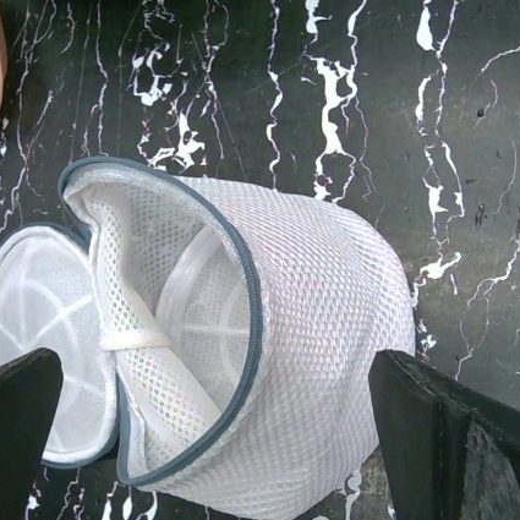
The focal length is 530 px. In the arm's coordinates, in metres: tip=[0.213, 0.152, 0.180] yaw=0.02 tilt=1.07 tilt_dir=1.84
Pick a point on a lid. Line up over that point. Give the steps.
Lid: pixel (38, 311)
Where the gripper would land: (251, 361)
Gap right in the image: about -0.176 m
Gap up in the image: about 0.034 m
Image right, in the arm's axes = (cos(yaw), sin(yaw)) = (cos(0.02), sin(0.02)) = (1.000, 0.020)
Image up, in the arm's axes = (-sin(yaw), cos(yaw)) = (-0.020, 1.000)
Move = gap right * image right + gap up * image up = -0.176 * (1.000, 0.020) + 0.034 * (-0.020, 1.000) = (-0.177, 0.030) m
Target = tip + move = (0.213, 0.152) + (-0.177, 0.030) = (0.036, 0.182) m
Length of the move = sqrt((-0.177)^2 + 0.030^2) = 0.180 m
Already lined up (within 0.02 m)? 0.180 >= 0.02, so no
